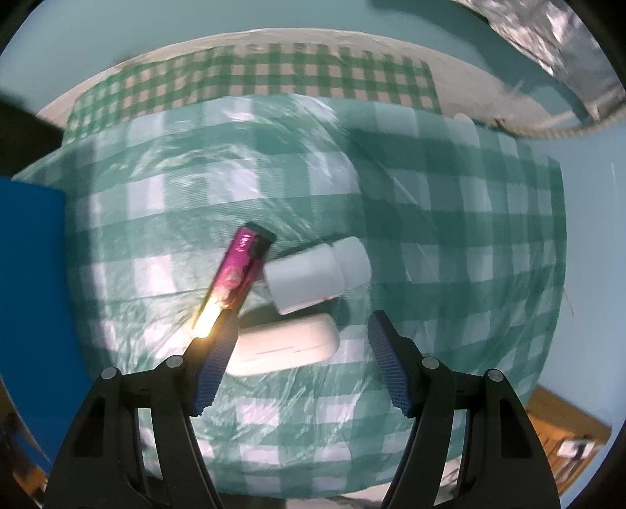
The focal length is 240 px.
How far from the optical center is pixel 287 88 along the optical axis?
464mm

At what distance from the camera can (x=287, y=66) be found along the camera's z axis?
1.481 feet

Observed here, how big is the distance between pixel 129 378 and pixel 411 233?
0.591 feet

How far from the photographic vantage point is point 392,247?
0.158 metres

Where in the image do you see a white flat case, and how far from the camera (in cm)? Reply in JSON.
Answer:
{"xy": [285, 348], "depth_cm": 12.3}

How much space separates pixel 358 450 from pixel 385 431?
3.3 centimetres

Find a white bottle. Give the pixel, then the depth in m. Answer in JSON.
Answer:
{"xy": [317, 274], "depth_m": 0.126}

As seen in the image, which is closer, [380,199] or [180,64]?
[380,199]

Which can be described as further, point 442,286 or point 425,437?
point 442,286

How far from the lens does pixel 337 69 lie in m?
0.463

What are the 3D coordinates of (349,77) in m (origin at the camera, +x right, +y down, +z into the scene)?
(0.114, -0.432, 0.470)

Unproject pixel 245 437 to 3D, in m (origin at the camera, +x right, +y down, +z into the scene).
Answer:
(-0.049, 0.158, 0.158)

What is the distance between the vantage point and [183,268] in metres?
0.150

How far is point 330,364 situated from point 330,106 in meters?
0.185

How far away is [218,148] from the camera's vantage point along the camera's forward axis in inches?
5.75

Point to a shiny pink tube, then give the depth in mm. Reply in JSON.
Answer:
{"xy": [238, 274], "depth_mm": 143}

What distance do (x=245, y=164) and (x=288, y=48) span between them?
0.536m

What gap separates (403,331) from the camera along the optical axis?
162 mm

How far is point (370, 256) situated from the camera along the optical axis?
157 mm

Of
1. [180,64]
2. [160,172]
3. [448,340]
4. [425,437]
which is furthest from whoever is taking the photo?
[180,64]
